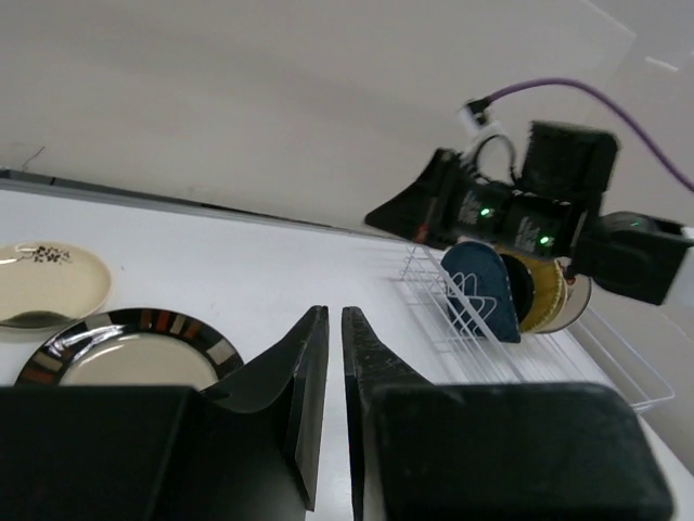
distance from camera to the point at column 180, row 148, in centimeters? It's roughly 70.7 cm from the lens.
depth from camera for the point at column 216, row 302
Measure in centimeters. That's 60.2 cm.
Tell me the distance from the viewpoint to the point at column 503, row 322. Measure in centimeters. Roughly 69.3 cm.
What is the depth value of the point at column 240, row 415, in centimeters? 4.3 cm or so.
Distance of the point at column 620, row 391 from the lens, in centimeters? Maybe 85.2 cm.
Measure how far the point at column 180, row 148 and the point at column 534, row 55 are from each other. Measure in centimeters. Just about 67.8 cm.
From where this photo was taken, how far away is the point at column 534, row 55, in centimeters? The point at column 534, row 55 sits about 80.8 cm away.
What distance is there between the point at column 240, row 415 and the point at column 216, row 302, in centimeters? I get 58.9 cm.
